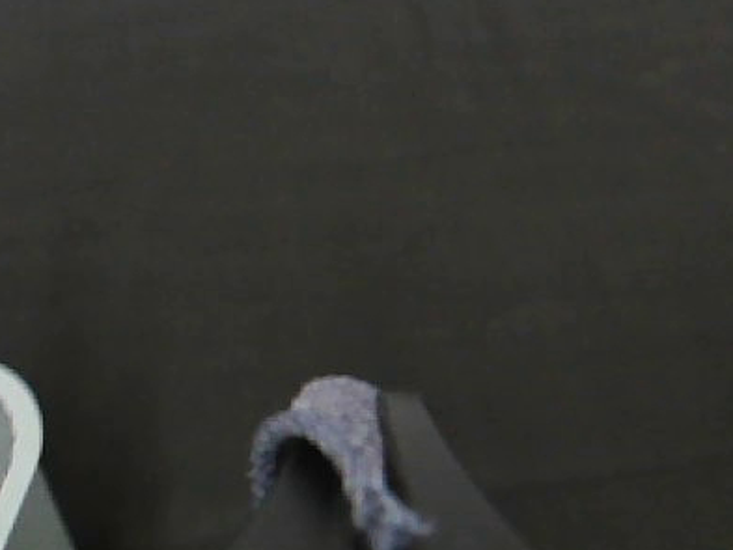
For this photo, is the point at column 150, row 383 or the point at column 148, row 30 closer to the camera?
the point at column 150, row 383
Depth reading at the point at column 351, row 289? Roughly is fine. Don't use digits.
sixty-five centimetres
does the camera sit more than 42 centimetres from the point at column 142, row 289
Return a boolean.
true
What's the distance to the point at column 345, row 329 from the camera position? Roughly is fine. Don't use digits.
sixty-three centimetres
I want to know how far the point at column 120, row 220 is from the camera. Roughly is fine. Don't use digits.
sixty-nine centimetres
Give the depth of the point at column 448, row 252 relative to the camera. Roughly is fine. Don't use digits.
sixty-eight centimetres
